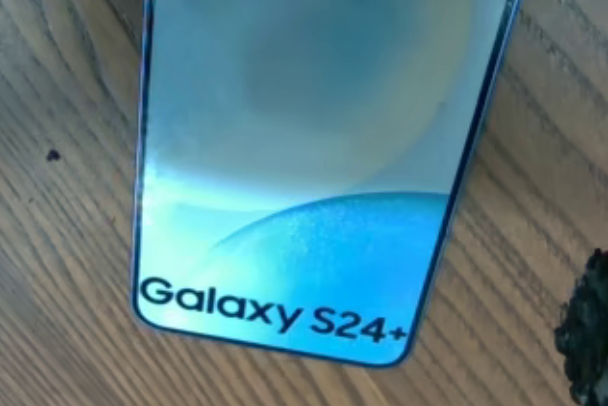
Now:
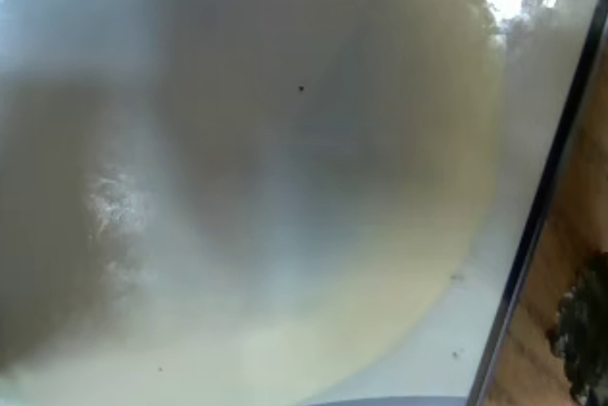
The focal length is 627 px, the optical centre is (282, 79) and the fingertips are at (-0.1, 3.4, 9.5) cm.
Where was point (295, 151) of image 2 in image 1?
[344, 18]
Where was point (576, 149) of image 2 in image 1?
[524, 28]
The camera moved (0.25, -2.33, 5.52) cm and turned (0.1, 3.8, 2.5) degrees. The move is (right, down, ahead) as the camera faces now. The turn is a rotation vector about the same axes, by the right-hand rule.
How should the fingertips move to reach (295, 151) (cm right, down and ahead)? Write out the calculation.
Match in image 1: (344, 18)
Lens distortion: small
Without the rotation = (344, 18) rotated by (-0.1, -3.8, -2.5) degrees = (300, 18)
Shift in y = 18 - 151 = -133 px
Pixels from centre = 18 - 79 = -61 px
Depth = (focal length × move down - pixels from centre × move ahead) / shift = (627 × (-2.33) - (-61) × 5.52) / (-133) = (-1460.91 - (-336.72)) / (-133) = -1124.19 / (-133) = 8.5 cm
Right of the camera = (x - centre x) × depth / focal length = (295 - 282) × 8.5 / 627 = 0.2 cm
Down from the camera = (y - centre y) × depth / focal length = (151 - 79) × 8.5 / 627 = 1.0 cm
From the fingertips = (right, down, depth) - fingertips = (0.2, 1.0, 8.5) - (-0.1, 3.4, 9.5) = (0.3, -2.4, -1.0) cm
Would the fingertips close on that exact spot? no
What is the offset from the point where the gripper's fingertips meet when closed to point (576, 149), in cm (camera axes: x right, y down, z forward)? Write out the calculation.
Match in image 1: (524, 28)
Lens distortion: small
Without the rotation = (524, 28) rotated by (-0.1, -3.8, -2.5) degrees = (475, 21)
Shift in y = 21 - 149 = -128 px
Pixels from centre = 21 - 79 = -58 px
Depth = (focal length × move down - pixels from centre × move ahead) / shift = (627 × (-2.33) - (-58) × 5.52) / (-128) = (-1460.91 - (-320.16)) / (-128) = -1140.75 / (-128) = 8.9 cm
Right of the camera = (x - centre x) × depth / focal length = (576 - 282) × 8.9 / 627 = 4.2 cm
Down from the camera = (y - centre y) × depth / focal length = (149 - 79) × 8.9 / 627 = 1.0 cm
From the fingertips = (right, down, depth) - fingertips = (4.2, 1.0, 8.9) - (-0.1, 3.4, 9.5) = (4.3, -2.4, -0.6) cm
Would the fingertips close on that exact spot? no
